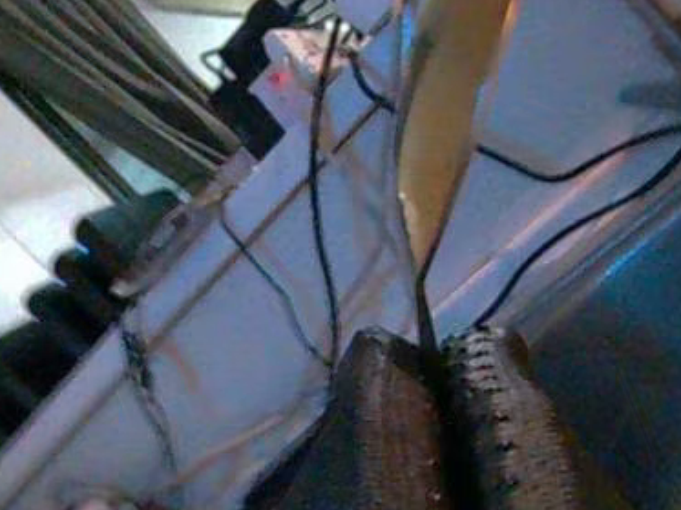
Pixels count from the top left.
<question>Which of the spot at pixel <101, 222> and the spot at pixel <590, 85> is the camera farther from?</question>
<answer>Probably the spot at pixel <101, 222>.</answer>
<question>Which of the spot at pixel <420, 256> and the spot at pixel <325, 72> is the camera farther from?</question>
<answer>Probably the spot at pixel <325, 72>.</answer>
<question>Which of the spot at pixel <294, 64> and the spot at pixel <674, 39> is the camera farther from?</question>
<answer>Probably the spot at pixel <294, 64>.</answer>
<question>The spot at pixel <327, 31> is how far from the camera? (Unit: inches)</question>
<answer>Its depth is about 25 inches.</answer>
